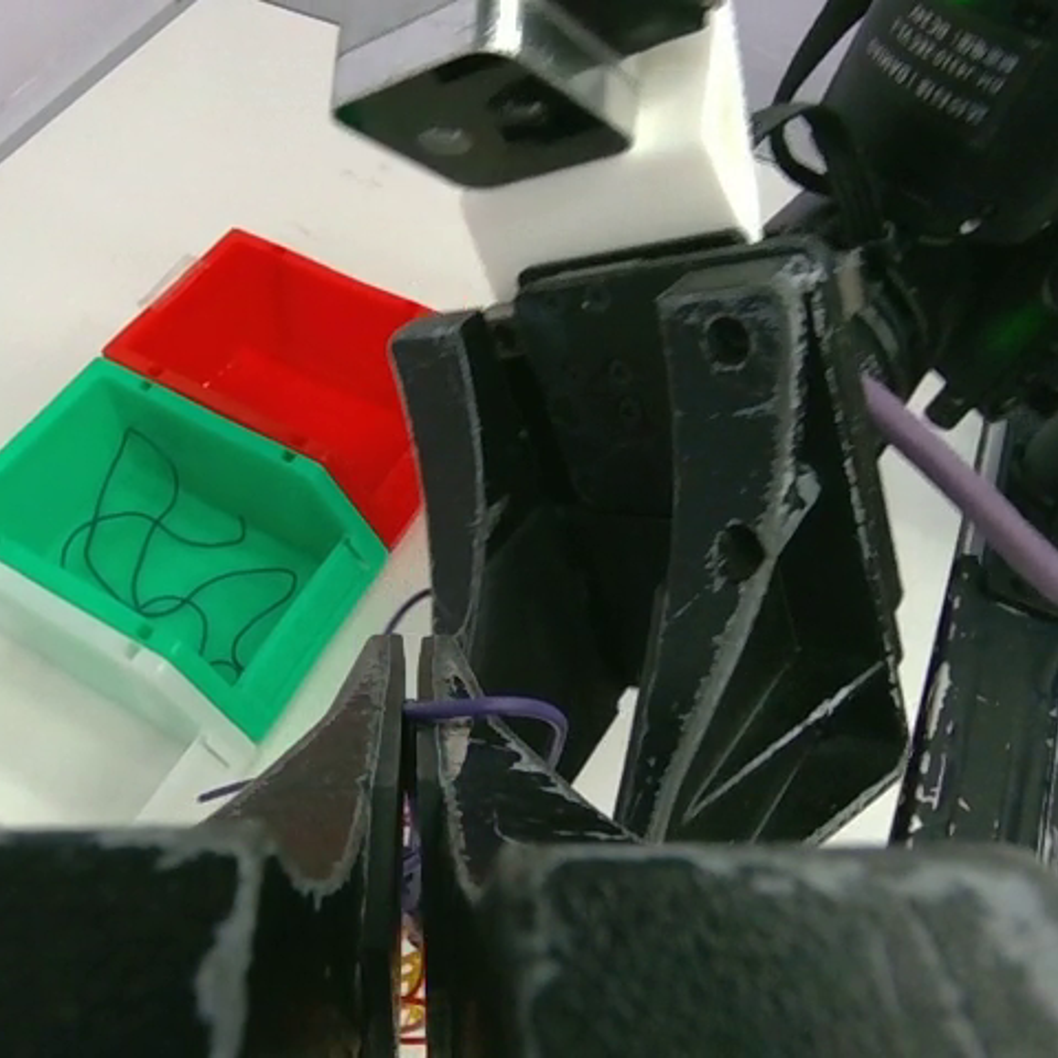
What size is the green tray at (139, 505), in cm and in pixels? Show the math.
Actual size ≈ 18.2 cm
Edge pixels: (28, 425), (332, 634)
Apparent size = √((332 − 28)² + (634 − 425)²) = 369 px
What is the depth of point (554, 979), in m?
0.03
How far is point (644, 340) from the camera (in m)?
0.17
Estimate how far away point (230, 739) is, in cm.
43.0
